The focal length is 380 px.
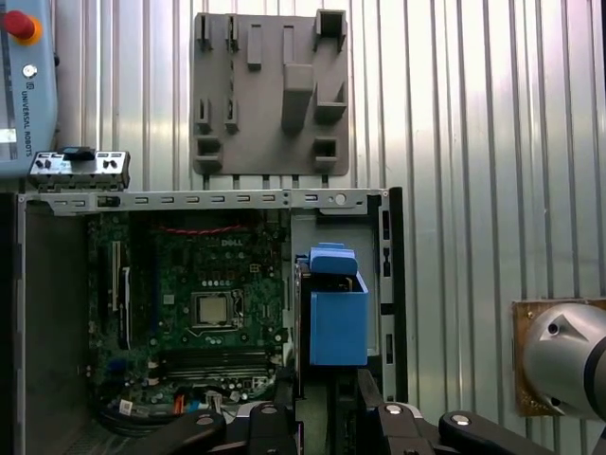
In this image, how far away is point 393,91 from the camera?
52.1 centimetres

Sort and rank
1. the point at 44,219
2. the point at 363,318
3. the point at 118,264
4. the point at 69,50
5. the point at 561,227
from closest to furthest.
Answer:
1. the point at 363,318
2. the point at 44,219
3. the point at 118,264
4. the point at 69,50
5. the point at 561,227

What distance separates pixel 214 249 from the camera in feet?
1.565

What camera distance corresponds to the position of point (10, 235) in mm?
316

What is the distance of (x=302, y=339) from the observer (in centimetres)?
13.3

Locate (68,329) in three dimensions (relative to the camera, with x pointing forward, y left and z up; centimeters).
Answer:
(41.5, 26.3, -10.9)

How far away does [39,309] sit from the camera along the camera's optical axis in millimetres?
343

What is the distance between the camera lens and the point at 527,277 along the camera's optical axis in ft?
1.717

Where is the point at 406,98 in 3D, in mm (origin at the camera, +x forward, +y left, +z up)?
(522, -144, 187)

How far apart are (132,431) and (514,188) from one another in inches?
22.40

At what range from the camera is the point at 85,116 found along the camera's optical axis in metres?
0.490

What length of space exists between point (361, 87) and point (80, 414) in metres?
0.550

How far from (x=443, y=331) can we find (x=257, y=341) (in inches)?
10.02

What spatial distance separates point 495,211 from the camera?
1.718 ft

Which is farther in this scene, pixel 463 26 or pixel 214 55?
pixel 463 26

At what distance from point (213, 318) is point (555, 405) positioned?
46.0 cm

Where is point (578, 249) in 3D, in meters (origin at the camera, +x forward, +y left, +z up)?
(0.529, -0.392, -0.025)

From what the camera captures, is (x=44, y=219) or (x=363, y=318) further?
(x=44, y=219)

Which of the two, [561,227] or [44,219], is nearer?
[44,219]

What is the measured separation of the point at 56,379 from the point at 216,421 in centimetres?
38.4

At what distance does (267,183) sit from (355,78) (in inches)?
7.55

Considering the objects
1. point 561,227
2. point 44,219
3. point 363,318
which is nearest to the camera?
point 363,318

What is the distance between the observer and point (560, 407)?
48.3 cm
